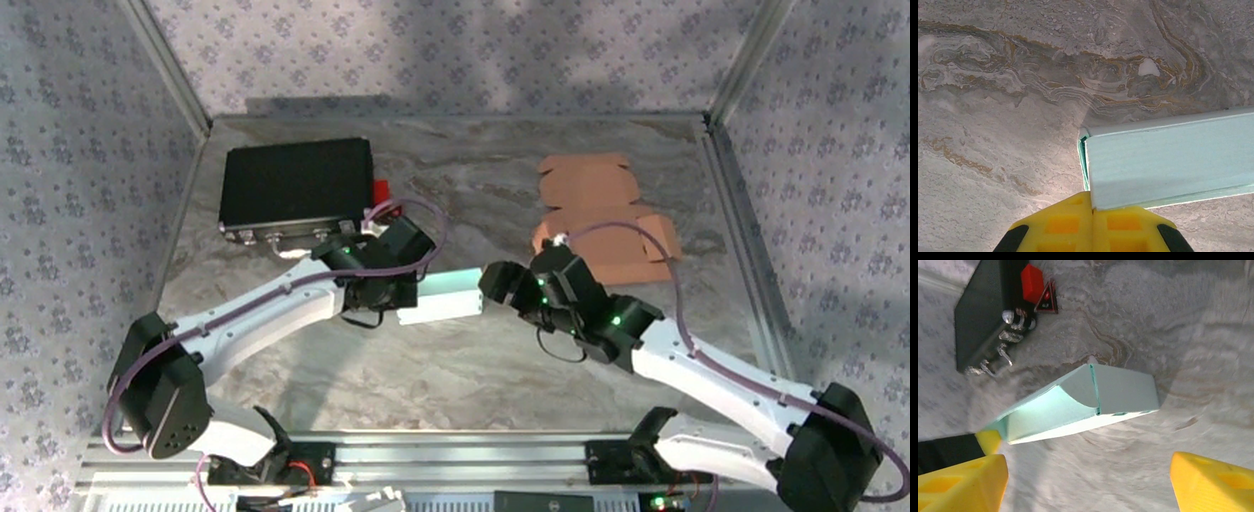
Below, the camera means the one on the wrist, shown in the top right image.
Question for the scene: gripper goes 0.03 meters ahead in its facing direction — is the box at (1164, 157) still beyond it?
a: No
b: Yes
a
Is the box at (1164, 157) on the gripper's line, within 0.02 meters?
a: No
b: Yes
a
